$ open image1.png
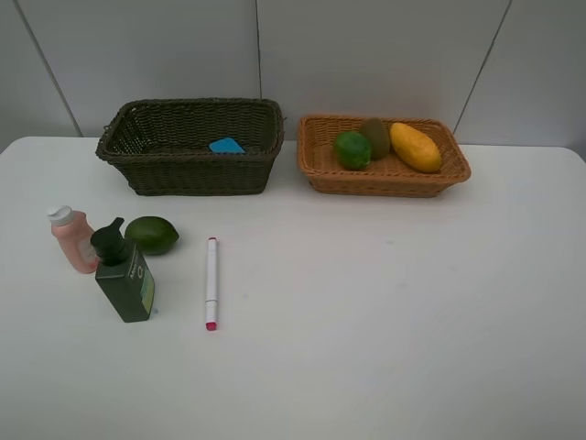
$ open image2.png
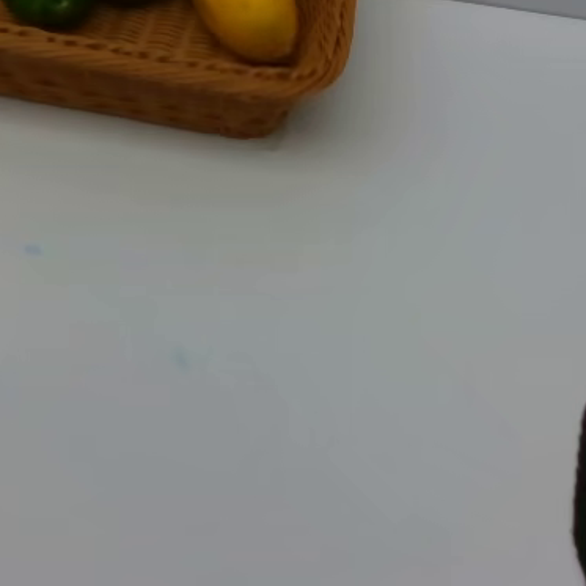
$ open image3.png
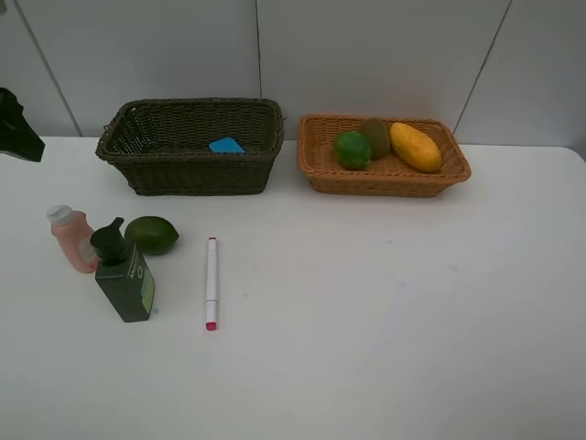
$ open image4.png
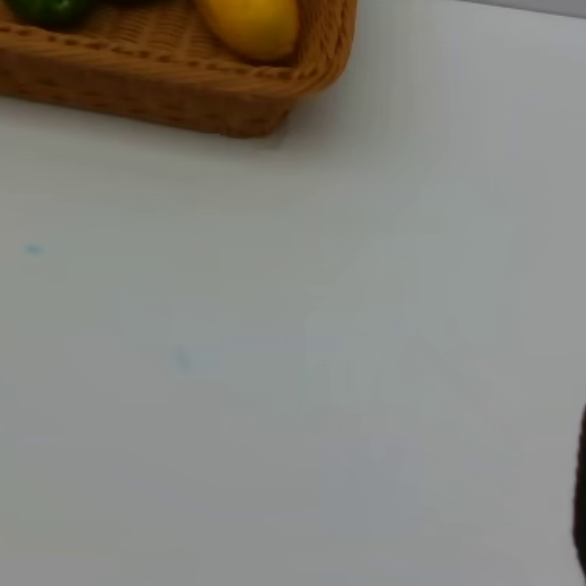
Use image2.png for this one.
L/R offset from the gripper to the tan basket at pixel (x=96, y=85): 6.1 cm to the left
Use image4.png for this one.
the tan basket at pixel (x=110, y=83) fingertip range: 43.3 cm
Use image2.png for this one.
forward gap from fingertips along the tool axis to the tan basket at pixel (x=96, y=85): 42.9 cm
